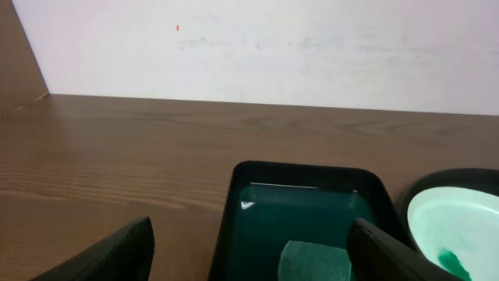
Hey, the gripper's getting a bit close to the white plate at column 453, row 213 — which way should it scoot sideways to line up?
right
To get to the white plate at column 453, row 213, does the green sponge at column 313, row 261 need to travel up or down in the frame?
up
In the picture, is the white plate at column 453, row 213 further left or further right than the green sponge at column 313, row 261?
right
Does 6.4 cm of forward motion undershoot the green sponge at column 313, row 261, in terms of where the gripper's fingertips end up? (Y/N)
Y
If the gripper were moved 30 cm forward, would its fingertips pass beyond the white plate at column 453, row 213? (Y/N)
Y
